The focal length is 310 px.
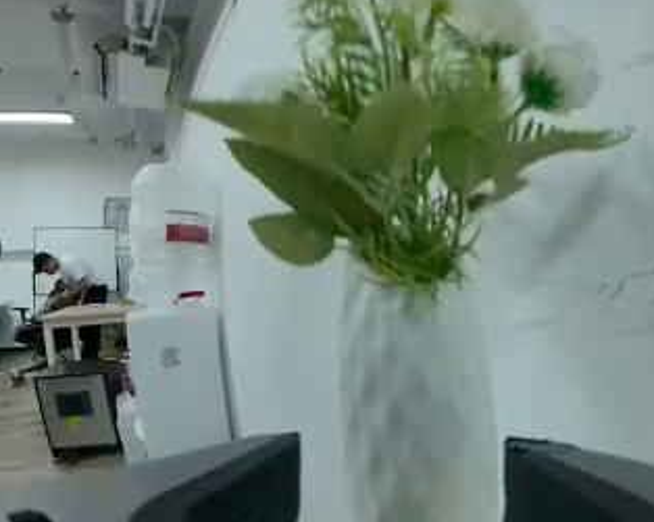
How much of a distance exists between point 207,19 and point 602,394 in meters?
3.53

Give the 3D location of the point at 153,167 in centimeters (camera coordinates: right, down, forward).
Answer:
(-64.4, -34.4, 112.1)

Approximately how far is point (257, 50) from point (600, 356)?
107.1 cm

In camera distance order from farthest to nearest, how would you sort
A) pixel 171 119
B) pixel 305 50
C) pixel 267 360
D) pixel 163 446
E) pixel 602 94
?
pixel 171 119 > pixel 163 446 > pixel 267 360 > pixel 305 50 > pixel 602 94

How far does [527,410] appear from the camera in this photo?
0.20m

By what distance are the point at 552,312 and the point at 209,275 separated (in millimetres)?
1189

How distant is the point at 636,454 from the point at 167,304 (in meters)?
1.29

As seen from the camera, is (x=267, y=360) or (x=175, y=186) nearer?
(x=267, y=360)

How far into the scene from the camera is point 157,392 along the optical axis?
101.2 cm

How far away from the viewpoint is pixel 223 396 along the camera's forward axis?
3.693ft

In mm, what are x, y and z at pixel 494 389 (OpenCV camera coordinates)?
(139, 110, 227)

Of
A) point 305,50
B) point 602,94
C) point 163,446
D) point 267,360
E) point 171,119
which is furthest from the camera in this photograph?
point 171,119

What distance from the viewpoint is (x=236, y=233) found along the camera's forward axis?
0.96 m

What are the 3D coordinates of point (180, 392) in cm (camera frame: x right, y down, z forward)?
(-53.3, 44.8, 105.0)

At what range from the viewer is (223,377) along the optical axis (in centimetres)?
113.5

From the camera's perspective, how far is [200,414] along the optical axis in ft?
3.54

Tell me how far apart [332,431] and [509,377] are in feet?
1.09

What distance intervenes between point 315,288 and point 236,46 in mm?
1167

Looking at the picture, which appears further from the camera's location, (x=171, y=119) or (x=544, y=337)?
(x=171, y=119)

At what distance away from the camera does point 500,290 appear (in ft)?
0.75

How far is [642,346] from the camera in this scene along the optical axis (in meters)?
0.13

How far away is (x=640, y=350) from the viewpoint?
132 mm

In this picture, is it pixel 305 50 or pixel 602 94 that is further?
pixel 305 50
